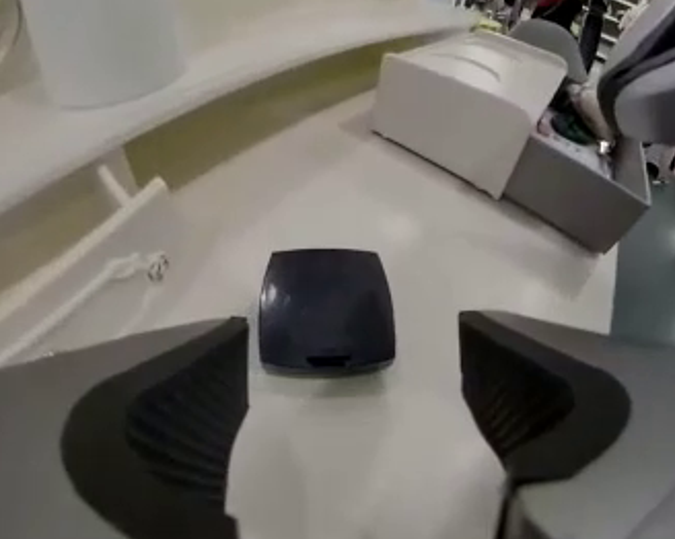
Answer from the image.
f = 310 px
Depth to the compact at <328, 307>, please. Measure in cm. 16.1 cm.
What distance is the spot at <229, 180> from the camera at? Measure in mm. 232 mm.
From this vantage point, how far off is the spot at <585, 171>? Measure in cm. 17.8 cm.
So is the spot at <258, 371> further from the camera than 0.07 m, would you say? Yep.
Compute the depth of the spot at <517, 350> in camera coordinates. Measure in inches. 2.9 in.
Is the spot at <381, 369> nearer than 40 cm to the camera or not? Yep.
